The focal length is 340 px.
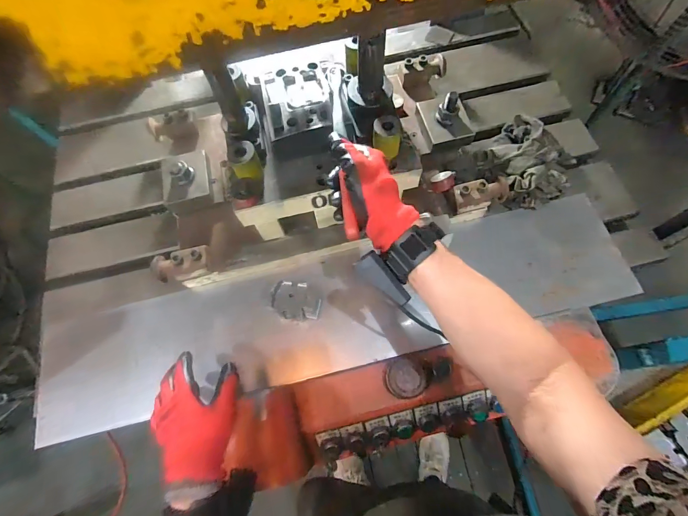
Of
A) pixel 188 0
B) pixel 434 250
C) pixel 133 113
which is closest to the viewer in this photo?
pixel 188 0

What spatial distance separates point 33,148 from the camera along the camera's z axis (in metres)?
1.596

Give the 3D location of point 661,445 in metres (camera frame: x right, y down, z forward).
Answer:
(0.554, 0.328, 0.589)

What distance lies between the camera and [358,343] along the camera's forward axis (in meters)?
0.548

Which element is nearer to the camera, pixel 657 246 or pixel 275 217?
pixel 275 217

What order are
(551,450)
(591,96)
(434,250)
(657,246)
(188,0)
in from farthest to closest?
(591,96)
(657,246)
(434,250)
(551,450)
(188,0)

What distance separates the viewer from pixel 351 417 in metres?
0.528

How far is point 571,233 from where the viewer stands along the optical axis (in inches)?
23.54

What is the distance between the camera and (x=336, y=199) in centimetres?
41.7

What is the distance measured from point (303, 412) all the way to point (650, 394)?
0.767 meters

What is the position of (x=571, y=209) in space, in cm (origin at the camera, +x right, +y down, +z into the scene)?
(41.0, -8.7, 61.5)

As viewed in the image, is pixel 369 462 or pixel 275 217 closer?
pixel 275 217

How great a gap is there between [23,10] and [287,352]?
485 millimetres

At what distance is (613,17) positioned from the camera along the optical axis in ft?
3.557

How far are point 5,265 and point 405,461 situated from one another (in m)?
1.979

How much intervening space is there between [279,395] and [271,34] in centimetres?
45.7

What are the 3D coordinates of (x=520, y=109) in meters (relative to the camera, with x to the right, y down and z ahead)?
(0.366, -0.307, 0.715)

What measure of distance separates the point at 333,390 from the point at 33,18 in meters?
0.513

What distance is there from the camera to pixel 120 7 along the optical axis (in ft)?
0.482

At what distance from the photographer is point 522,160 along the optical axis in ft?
1.996

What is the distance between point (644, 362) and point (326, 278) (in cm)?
57.6

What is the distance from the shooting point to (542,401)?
11.24 inches
